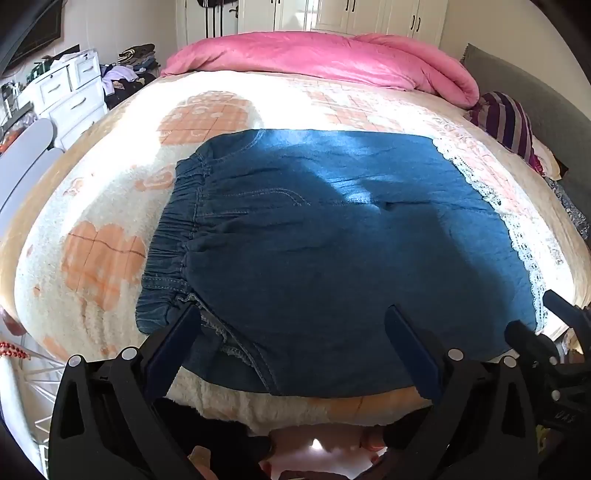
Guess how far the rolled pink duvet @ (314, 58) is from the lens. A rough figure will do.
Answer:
0.61m
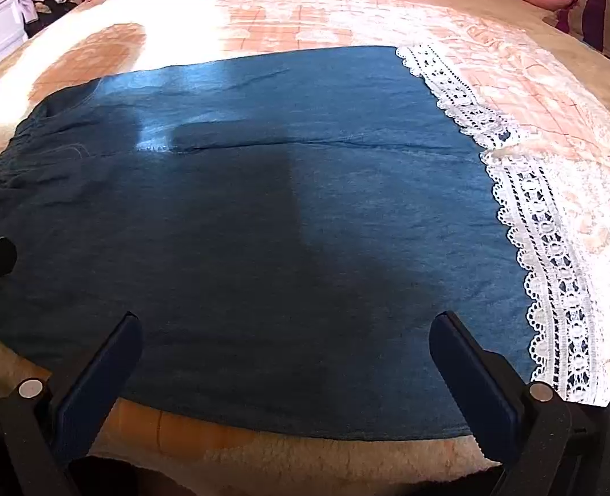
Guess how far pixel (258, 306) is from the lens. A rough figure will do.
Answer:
0.18m
